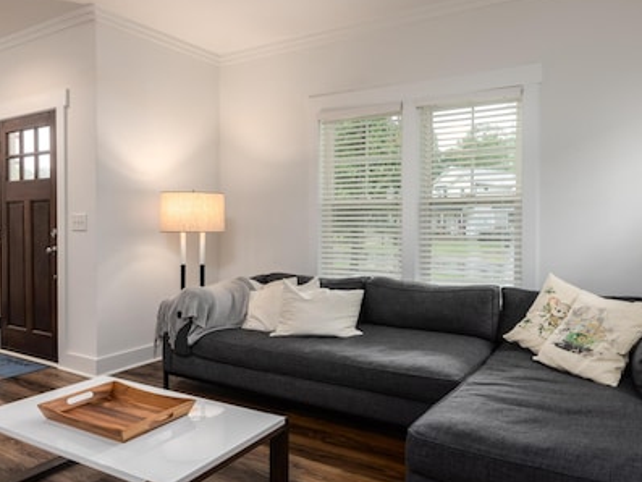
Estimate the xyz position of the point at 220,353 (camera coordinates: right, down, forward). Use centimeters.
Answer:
(-62, 70, 312)

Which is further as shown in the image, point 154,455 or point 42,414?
point 42,414

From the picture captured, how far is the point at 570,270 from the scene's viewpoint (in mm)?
3106

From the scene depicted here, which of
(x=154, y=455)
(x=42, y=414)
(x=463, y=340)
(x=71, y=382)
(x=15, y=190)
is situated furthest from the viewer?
(x=15, y=190)

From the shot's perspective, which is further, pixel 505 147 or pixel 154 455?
pixel 505 147

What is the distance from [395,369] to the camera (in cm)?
251

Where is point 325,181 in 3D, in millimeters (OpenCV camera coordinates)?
(45, -483, 4071)

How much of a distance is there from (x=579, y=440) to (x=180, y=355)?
2488 mm

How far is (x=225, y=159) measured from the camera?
181 inches

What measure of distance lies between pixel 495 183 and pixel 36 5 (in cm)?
350

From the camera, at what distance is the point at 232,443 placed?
71.1 inches

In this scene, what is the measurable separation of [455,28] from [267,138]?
1.77 meters

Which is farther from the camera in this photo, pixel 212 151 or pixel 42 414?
pixel 212 151

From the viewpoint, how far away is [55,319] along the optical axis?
3.98m

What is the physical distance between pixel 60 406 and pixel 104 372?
1833 millimetres

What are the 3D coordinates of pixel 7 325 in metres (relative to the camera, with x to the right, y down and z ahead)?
(-2.73, 0.74, 4.41)

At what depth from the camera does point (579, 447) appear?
1.54 metres

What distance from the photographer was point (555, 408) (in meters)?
1.86

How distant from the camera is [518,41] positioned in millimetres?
3258

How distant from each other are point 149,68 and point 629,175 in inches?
141

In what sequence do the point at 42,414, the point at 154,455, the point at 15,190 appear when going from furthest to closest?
the point at 15,190 → the point at 42,414 → the point at 154,455

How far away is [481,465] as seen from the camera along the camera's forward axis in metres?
1.61

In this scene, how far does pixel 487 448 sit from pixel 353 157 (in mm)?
2706
